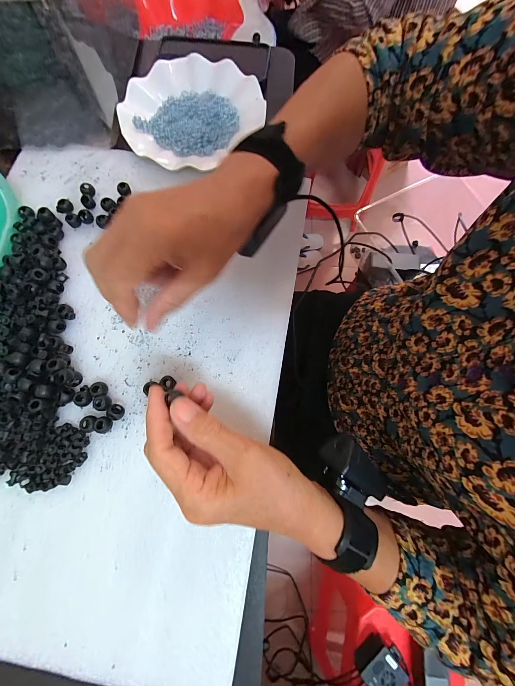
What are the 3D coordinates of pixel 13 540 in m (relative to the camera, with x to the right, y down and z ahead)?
(-0.218, 0.177, 0.244)

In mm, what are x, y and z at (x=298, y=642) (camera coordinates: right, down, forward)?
(125, 911, 830)

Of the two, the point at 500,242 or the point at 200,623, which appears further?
the point at 200,623

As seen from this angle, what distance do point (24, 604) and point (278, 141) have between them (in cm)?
42.9

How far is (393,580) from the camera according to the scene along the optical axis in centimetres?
21.6

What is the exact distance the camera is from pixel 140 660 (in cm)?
22.2

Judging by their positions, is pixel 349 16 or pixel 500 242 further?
pixel 349 16

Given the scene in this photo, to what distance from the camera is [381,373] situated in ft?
1.139

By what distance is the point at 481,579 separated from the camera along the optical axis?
0.218 meters

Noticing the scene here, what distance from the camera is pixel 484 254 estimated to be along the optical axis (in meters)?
0.214

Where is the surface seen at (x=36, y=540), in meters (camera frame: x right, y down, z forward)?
(-0.197, 0.177, 0.244)

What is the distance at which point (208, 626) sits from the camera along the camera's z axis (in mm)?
227

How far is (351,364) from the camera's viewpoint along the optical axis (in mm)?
380

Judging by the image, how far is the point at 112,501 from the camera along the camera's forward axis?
0.252m

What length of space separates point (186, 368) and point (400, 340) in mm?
232

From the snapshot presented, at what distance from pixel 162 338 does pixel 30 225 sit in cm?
20.7

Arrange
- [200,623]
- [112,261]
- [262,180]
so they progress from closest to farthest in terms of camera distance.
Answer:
[112,261] → [262,180] → [200,623]

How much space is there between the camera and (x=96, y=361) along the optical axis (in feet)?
0.932

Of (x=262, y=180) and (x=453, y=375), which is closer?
(x=262, y=180)

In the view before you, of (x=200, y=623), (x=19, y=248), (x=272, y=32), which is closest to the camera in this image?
(x=200, y=623)

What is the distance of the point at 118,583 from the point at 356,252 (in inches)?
33.31

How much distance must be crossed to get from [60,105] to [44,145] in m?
0.059

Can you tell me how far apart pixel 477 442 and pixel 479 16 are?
31.2 centimetres
